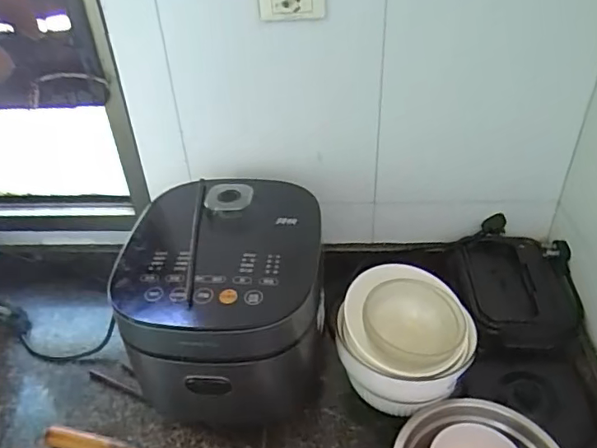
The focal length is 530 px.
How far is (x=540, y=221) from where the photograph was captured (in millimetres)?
848

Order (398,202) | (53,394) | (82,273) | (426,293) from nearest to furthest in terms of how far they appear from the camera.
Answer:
1. (426,293)
2. (53,394)
3. (398,202)
4. (82,273)

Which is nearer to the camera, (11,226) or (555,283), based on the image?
(555,283)

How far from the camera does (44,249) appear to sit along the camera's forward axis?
919 mm

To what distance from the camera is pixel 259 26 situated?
719 mm

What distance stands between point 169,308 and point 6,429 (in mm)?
318

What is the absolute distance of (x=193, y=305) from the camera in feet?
1.923

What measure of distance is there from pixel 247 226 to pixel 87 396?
1.100ft

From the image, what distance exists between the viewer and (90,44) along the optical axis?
27.86 inches

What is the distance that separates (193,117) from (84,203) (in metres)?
0.274

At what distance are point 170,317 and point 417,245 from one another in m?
0.461

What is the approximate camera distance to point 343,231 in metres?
0.875

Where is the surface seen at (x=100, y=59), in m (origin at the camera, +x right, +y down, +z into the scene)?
(-0.270, -0.224, 0.720)

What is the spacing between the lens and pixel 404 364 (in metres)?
0.607

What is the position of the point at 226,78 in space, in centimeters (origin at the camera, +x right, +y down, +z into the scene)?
(-12.4, -24.9, 90.4)

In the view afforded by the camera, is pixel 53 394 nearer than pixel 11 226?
Yes

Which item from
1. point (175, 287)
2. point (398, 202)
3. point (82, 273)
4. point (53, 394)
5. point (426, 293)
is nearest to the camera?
point (175, 287)

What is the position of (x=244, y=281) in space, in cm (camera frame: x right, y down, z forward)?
(-6.2, 6.6, 60.4)

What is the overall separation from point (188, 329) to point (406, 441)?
0.934ft

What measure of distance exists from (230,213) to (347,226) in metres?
0.253

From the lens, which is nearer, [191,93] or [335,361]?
[335,361]

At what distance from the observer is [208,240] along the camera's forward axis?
0.710 meters

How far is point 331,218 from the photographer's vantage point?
0.860m
